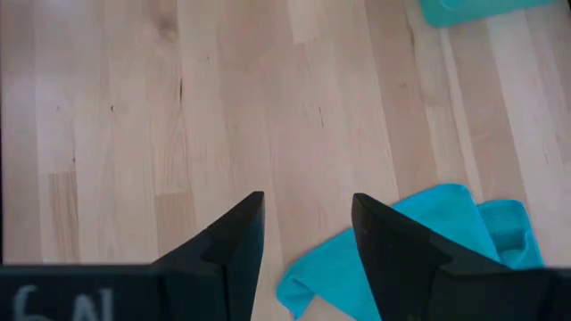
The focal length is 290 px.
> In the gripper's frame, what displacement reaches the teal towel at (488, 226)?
21.5 cm right, then 12.5 cm down, then 17.7 cm forward
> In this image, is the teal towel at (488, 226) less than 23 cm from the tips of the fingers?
no
